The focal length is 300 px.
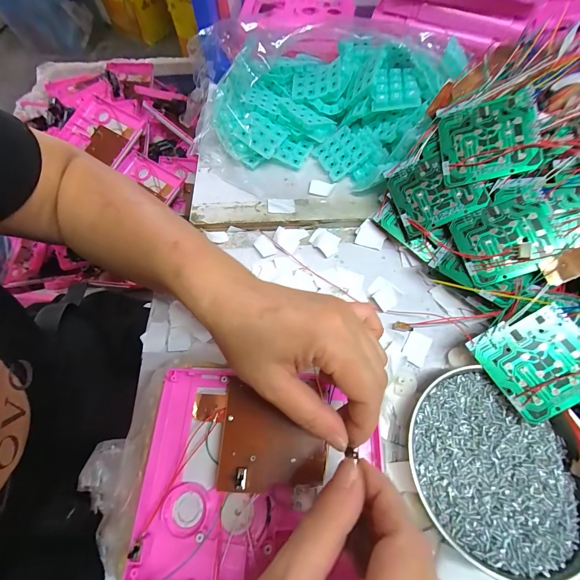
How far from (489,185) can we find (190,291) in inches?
10.58

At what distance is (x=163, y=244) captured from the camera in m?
0.21

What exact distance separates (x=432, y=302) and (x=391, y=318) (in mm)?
47

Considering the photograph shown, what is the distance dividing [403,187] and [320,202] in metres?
0.09

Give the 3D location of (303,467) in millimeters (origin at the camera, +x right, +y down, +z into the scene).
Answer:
(9, 124, 206)

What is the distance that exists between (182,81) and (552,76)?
36.40 inches

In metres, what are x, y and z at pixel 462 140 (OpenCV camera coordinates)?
(0.157, -0.136, 0.268)

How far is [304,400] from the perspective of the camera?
168 mm

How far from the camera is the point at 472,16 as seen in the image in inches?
13.48

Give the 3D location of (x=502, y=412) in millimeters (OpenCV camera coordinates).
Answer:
(173, 100, 240)

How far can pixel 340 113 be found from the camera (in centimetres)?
36.6

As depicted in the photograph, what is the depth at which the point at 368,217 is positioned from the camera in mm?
325

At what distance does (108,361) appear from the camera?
317mm

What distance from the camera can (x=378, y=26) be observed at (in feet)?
1.25

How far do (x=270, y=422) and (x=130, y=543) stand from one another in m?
0.11

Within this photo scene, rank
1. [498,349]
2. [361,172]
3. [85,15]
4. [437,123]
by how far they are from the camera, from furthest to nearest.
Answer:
[85,15]
[361,172]
[437,123]
[498,349]

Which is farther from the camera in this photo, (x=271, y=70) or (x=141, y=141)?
(x=141, y=141)

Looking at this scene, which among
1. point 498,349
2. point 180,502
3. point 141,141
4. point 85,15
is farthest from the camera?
point 85,15

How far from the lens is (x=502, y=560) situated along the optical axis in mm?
196

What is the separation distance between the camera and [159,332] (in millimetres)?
288

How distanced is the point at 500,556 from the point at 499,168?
0.961ft

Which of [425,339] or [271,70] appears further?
[271,70]
